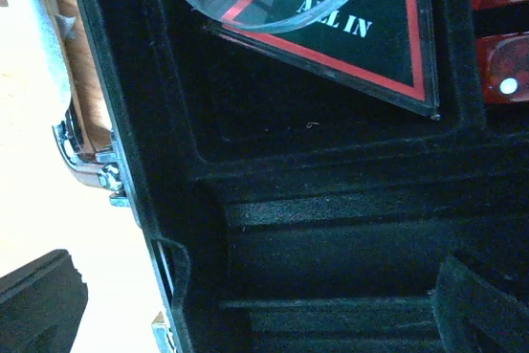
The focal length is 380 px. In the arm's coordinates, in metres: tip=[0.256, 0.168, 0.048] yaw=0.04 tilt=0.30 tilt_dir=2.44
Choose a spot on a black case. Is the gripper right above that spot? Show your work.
Black case: at (300, 240)
Going straight down, the gripper lands at: (279, 215)
Gap right in the picture ~ 0.008 m
Gap up in the picture ~ -0.007 m
Picture right, in the arm's axes = (cos(yaw), sin(yaw)) = (cos(0.04), sin(0.04)) = (0.999, 0.040)
Picture up, in the arm's axes = (-sin(yaw), cos(yaw)) = (-0.040, 0.999)
Move = gap right * picture right + gap up * picture up = 0.008 * (0.999, 0.040) + (-0.007) * (-0.040, 0.999) = (0.008, -0.007) m
New position = tip + move = (0.256, 0.168) + (0.008, -0.007) = (0.264, 0.161) m
Length of the move = sqrt(0.008**2 + (-0.007)**2) = 0.011 m
Lined up (within 0.02 m)? 0.011 < 0.02, so yes
